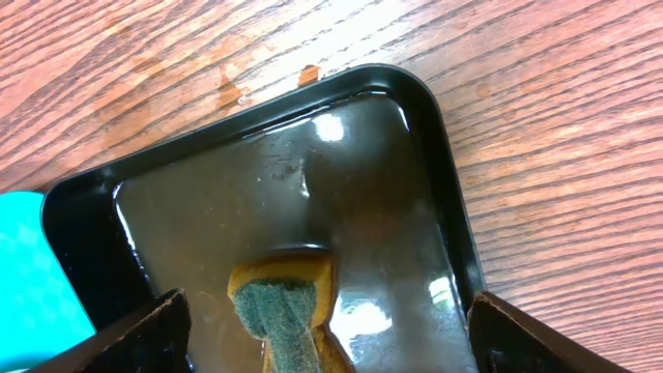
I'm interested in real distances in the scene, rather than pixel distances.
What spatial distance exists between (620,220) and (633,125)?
45 mm

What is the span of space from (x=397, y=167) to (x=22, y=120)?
216 millimetres

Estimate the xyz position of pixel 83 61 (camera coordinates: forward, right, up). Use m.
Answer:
(0.180, -0.133, 0.067)

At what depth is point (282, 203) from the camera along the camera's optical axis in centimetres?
18.2

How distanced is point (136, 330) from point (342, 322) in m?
0.143

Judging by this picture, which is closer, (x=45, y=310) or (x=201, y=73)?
(x=201, y=73)

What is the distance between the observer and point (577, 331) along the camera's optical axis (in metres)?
0.179

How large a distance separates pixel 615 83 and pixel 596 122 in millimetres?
18

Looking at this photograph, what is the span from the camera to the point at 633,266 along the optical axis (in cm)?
16.6

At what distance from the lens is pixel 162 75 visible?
0.176 m

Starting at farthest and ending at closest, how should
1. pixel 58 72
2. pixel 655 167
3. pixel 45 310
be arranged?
pixel 45 310 > pixel 58 72 > pixel 655 167

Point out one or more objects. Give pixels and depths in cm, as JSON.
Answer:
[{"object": "wet black tray", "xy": [414, 104], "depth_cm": 15.8}, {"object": "sponge", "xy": [285, 294], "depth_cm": 15.8}]

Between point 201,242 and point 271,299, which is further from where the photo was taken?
point 201,242

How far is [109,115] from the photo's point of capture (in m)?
0.186

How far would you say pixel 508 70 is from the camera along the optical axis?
15.3 centimetres

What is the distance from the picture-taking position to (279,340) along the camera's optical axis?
0.164 metres

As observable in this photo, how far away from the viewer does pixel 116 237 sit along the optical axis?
196mm

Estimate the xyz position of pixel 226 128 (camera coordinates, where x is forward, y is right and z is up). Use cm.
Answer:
(17.3, -5.3, 2.9)
